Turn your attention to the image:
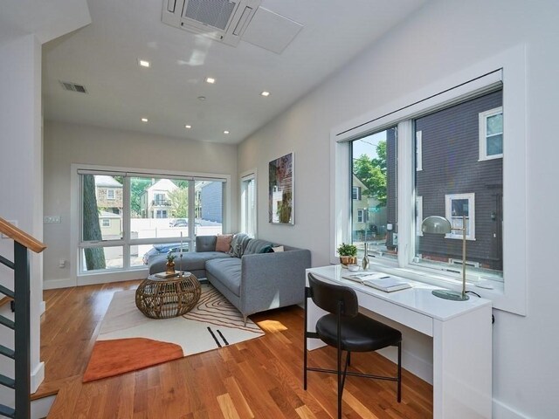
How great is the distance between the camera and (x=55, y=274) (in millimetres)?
4211

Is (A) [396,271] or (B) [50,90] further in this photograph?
(B) [50,90]

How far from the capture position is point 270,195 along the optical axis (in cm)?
420

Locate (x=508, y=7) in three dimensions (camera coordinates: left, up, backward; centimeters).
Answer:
(-130, 115, -144)

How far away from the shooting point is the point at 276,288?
2.95 meters

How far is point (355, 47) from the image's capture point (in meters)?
2.35

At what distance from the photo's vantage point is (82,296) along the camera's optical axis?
3820 mm

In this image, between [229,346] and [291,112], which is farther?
[291,112]

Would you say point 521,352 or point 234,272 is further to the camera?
point 234,272

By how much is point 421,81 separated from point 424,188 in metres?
0.81

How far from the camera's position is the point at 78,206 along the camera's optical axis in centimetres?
439

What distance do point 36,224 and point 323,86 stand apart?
298 cm

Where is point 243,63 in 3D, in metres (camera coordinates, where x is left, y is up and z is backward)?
(0.37, 1.50, -2.61)

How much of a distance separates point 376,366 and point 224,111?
144 inches

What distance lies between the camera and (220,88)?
124 inches

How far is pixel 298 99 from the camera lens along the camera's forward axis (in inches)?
135

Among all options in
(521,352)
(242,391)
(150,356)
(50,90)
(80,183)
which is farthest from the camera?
(80,183)

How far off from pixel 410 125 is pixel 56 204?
529 centimetres

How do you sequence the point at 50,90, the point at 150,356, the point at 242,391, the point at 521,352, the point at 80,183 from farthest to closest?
1. the point at 80,183
2. the point at 50,90
3. the point at 150,356
4. the point at 242,391
5. the point at 521,352

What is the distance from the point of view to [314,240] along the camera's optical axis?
10.2 feet

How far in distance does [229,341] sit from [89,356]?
120cm

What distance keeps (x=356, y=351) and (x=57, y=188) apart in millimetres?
5113

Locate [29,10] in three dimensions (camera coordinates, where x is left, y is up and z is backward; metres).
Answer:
(1.68, 1.34, -1.70)
